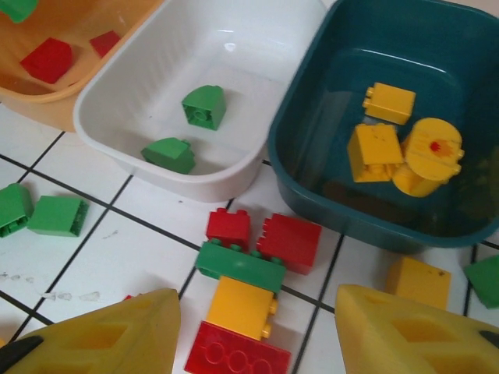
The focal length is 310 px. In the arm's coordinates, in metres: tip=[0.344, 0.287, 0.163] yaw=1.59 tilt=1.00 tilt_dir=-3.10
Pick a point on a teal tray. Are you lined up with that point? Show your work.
Teal tray: pixel (433, 48)
Going straight down, the gripper lands at: (263, 340)
Error right in the picture ≈ 0.185 m
Error up in the picture ≈ 0.265 m
Picture right, in the arm's axes = (cos(yaw), sin(yaw)) = (cos(1.59), sin(1.59)) = (-0.019, 1.000)
Picture up, in the arm's axes = (-sin(yaw), cos(yaw)) = (-1.000, -0.019)
Move = error right × picture right + error up × picture up = 0.185 × (-0.019, 1.000) + 0.265 × (-1.000, -0.019) = (-0.269, 0.180) m
New position = tip + move = (0.344, 0.287) + (-0.269, 0.180) = (0.075, 0.467) m
Length of the move = √((-0.269)² + 0.180²) = 0.324 m
Lined up (within 0.02 m)? 0.324 ≥ 0.02, so no
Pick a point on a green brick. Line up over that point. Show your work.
Green brick: pixel (59, 216)
Going straight down, the gripper lands at: (263, 340)
Error right in the picture ≈ -0.170 m
Error up in the picture ≈ 0.098 m
Picture right, in the arm's axes = (cos(yaw), sin(yaw)) = (cos(1.59), sin(1.59)) = (-0.019, 1.000)
Picture up, in the arm's axes = (-sin(yaw), cos(yaw)) = (-1.000, -0.019)
Move = error right × picture right + error up × picture up = -0.170 × (-0.019, 1.000) + 0.098 × (-1.000, -0.019) = (-0.095, -0.172) m
New position = tip + move = (0.344, 0.287) + (-0.095, -0.172) = (0.249, 0.115) m
Length of the move = √((-0.095)² + (-0.172)²) = 0.196 m
Lined up to begin with (within 0.02 m)? 0.196 ≥ 0.02, so no
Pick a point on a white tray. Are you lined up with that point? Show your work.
White tray: pixel (245, 47)
Going straight down, the gripper lands at: (263, 340)
Error right in the picture ≈ -0.010 m
Error up in the picture ≈ 0.313 m
Picture right, in the arm's axes = (cos(yaw), sin(yaw)) = (cos(1.59), sin(1.59)) = (-0.019, 1.000)
Picture up, in the arm's axes = (-sin(yaw), cos(yaw)) = (-1.000, -0.019)
Move = error right × picture right + error up × picture up = -0.010 × (-0.019, 1.000) + 0.313 × (-1.000, -0.019) = (-0.313, -0.016) m
New position = tip + move = (0.344, 0.287) + (-0.313, -0.016) = (0.031, 0.271) m
Length of the move = √((-0.313)² + (-0.016)²) = 0.313 m
Lined up (within 0.02 m)? 0.313 ≥ 0.02, so no
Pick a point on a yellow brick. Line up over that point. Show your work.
Yellow brick: pixel (419, 282)
Going straight down, the gripper lands at: (263, 340)
Error right in the picture ≈ 0.107 m
Error up in the picture ≈ 0.033 m
Picture right, in the arm's axes = (cos(yaw), sin(yaw)) = (cos(1.59), sin(1.59)) = (-0.019, 1.000)
Picture up, in the arm's axes = (-sin(yaw), cos(yaw)) = (-1.000, -0.019)
Move = error right × picture right + error up × picture up = 0.107 × (-0.019, 1.000) + 0.033 × (-1.000, -0.019) = (-0.035, 0.106) m
New position = tip + move = (0.344, 0.287) + (-0.035, 0.106) = (0.309, 0.393) m
Length of the move = √((-0.035)² + 0.106²) = 0.112 m
Lined up to begin with (within 0.02 m)? 0.112 ≥ 0.02, so no
